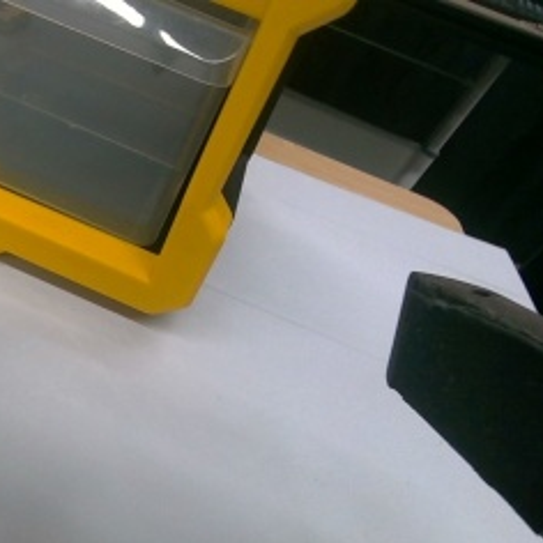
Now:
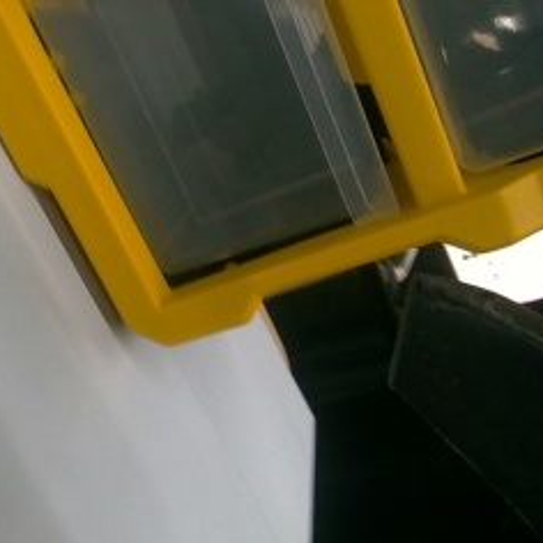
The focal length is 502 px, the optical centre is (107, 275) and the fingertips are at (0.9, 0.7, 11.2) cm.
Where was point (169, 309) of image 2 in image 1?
[159, 275]
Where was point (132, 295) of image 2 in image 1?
[124, 286]
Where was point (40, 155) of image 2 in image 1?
out of view
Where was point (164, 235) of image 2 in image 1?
[135, 216]
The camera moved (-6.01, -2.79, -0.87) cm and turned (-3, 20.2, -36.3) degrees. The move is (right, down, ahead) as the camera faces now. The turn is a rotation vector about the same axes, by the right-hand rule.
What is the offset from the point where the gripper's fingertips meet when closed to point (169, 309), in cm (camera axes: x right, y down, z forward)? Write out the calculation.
Same point in image 1: (159, 275)
Lens distortion: small
Without the rotation = (159, 275) rotated by (3, -20.2, 36.3) degrees = (-11, 226)
Parallax in x = -11 - 169 = -180 px
Pixels from centre = -11 - 107 = -118 px
Depth = (focal length * move right - pixels from centre * move ahead) / parallax = (502 * (-6.01) - (-118) * (-0.87)) / (-180) = (-3017.02 - 102.66) / (-180) = -3119.68 / (-180) = 17.3 cm
Right of the camera = (x - centre x) * depth / focal length = (169 - 107) * 17.3 / 502 = 2.1 cm
Down from the camera = (y - centre y) * depth / focal length = (309 - 275) * 17.3 / 502 = 1.2 cm
Offset = (right, down, depth) - fingertips = (2.1, 1.2, 17.3) - (0.9, 0.7, 11.2) = (1.2, 0.5, 6.1) cm
Between the fingers? no
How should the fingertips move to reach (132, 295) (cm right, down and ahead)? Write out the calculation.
Same point in image 1: (124, 286)
Lens distortion: small
Without the rotation = (124, 286) rotated by (3, -20.2, 36.3) degrees = (-48, 213)
Parallax in x = -48 - 132 = -180 px
Pixels from centre = -48 - 107 = -155 px
Depth = (focal length * move right - pixels from centre * move ahead) / parallax = (502 * (-6.01) - (-155) * (-0.87)) / (-180) = (-3017.02 - 134.85) / (-180) = -3151.87 / (-180) = 17.5 cm
Right of the camera = (x - centre x) * depth / focal length = (132 - 107) * 17.5 / 502 = 0.9 cm
Down from the camera = (y - centre y) * depth / focal length = (295 - 275) * 17.5 / 502 = 0.7 cm
Offset = (right, down, depth) - fingertips = (0.9, 0.7, 17.5) - (0.9, 0.7, 11.2) = (0.0, 0.0, 6.3) cm
Between the fingers? no
